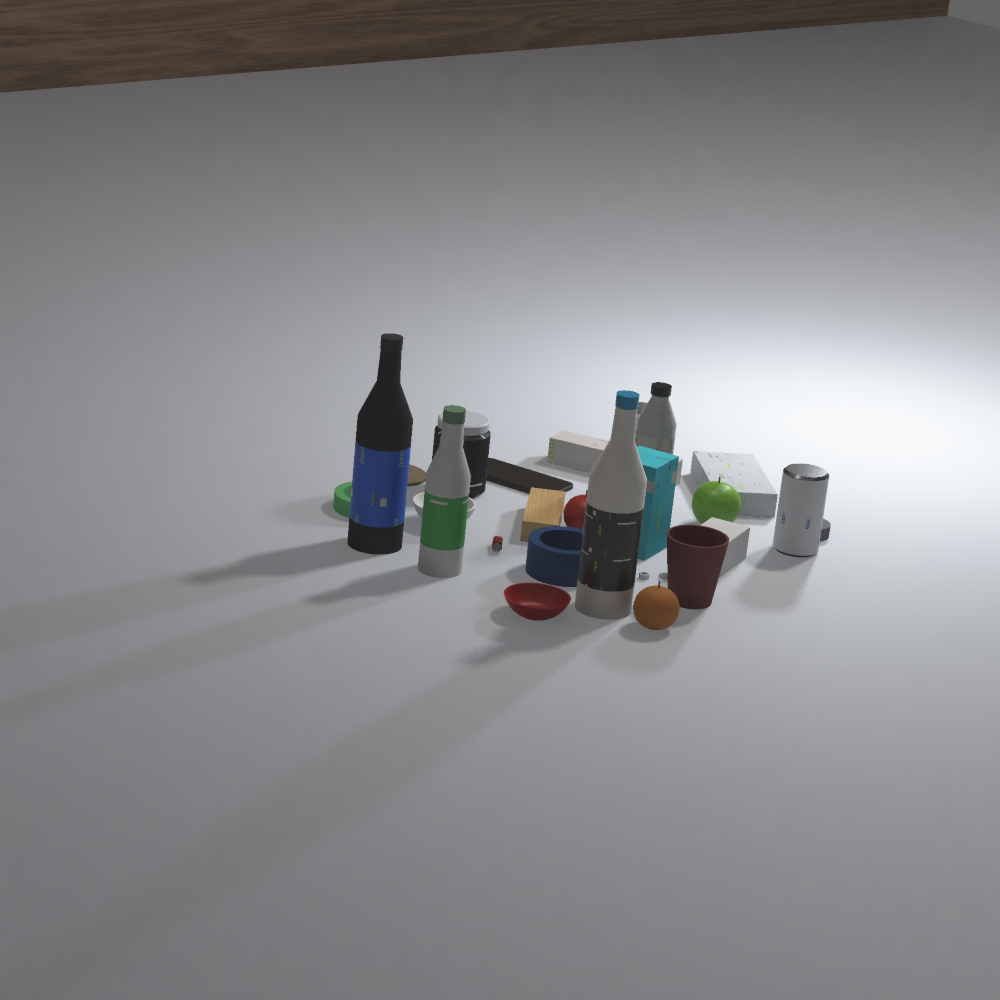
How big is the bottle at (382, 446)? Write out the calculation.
Real size ≈ 30.8 cm
Edge pixels: (374, 553), (392, 333)
Size in pixels = √((392 − 374)² + (553 − 333)²) = 221 px
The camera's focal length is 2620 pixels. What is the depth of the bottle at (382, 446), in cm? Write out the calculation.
Depth = focal length × real size ÷ size in pixels = 2620 × 30.8 ÷ 221 = 365.1 cm
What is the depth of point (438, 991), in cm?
253.0
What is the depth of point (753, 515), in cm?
387.9
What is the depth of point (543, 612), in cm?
339.8
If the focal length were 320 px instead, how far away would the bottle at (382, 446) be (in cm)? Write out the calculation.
Depth = focal length × real size ÷ size in pixels = 320 × 30.8 ÷ 221 = 44.6 cm
